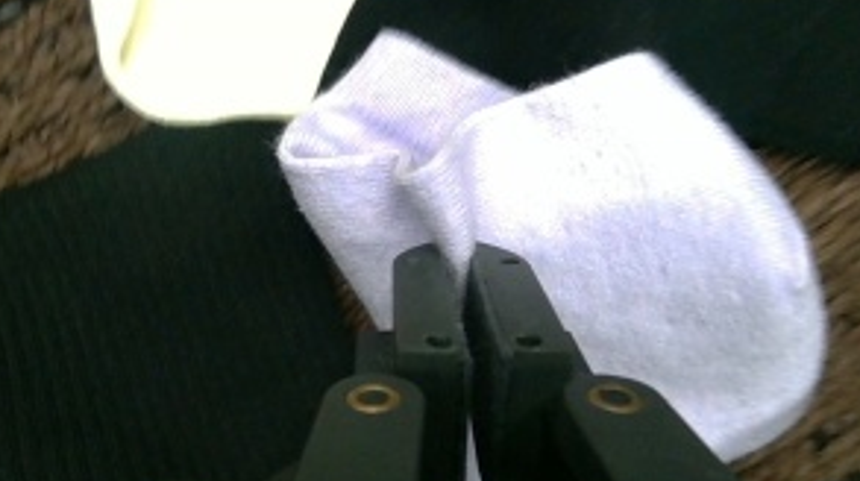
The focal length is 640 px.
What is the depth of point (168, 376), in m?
0.124
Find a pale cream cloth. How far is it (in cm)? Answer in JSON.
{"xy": [218, 10], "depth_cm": 12.9}
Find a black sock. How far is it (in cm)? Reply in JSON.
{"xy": [118, 350], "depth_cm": 12.4}
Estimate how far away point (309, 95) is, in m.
0.133
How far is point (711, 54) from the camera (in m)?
0.122
